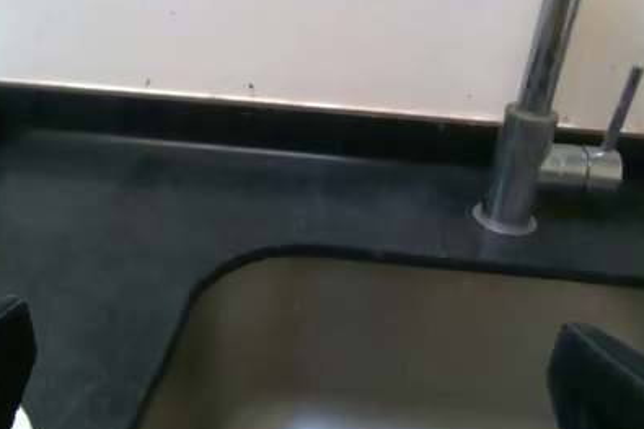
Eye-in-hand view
1. To get the tap closer to the gripper, should someone slide it left or right in the camera image?
left
2. Would panning the wrist camera slightly left bring the tap nearer the image centre?
no
